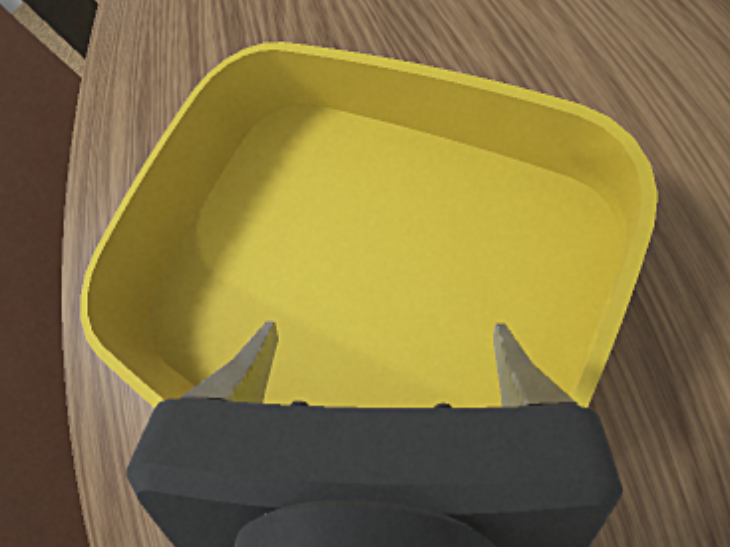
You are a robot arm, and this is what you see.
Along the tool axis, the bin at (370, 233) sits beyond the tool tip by 14 cm.
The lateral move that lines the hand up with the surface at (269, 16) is 13 cm to the left.
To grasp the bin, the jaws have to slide left.
